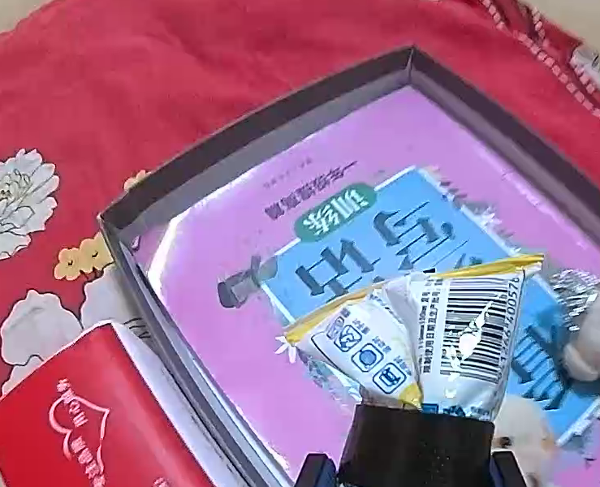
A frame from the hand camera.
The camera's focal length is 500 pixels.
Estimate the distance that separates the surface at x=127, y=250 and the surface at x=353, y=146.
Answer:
~5.7 in
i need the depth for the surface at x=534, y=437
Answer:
~6.5 in
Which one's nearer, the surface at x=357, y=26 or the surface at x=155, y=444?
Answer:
the surface at x=155, y=444
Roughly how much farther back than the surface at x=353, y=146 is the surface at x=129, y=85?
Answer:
~2.9 in
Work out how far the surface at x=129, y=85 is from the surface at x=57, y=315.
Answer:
~7.8 in
